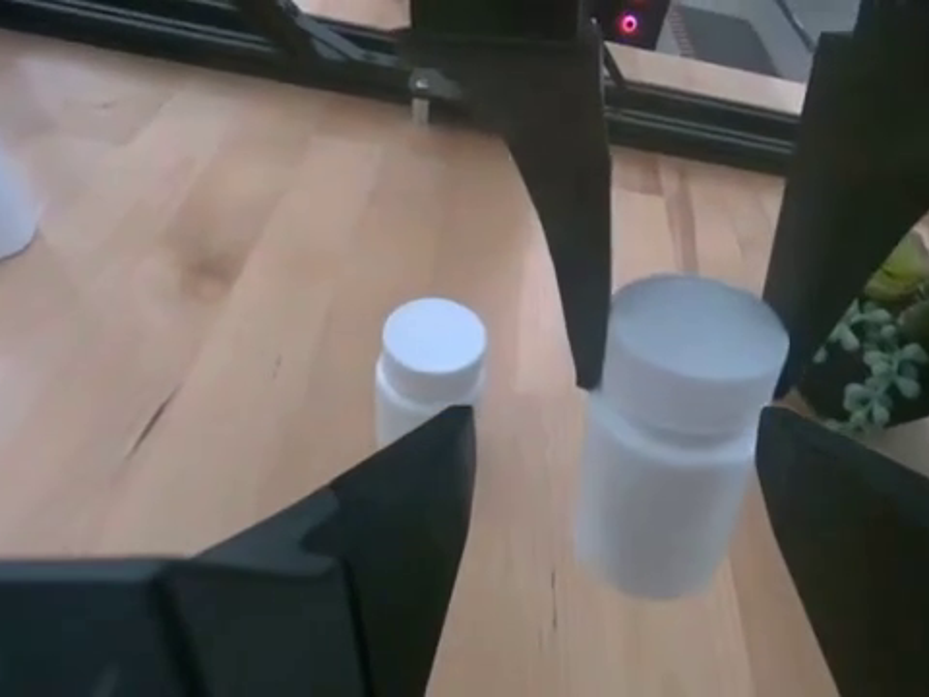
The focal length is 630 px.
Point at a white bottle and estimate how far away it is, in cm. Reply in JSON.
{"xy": [697, 347], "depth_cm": 12.0}
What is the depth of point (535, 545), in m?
0.247
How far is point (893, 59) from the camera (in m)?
0.095
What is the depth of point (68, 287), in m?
0.284
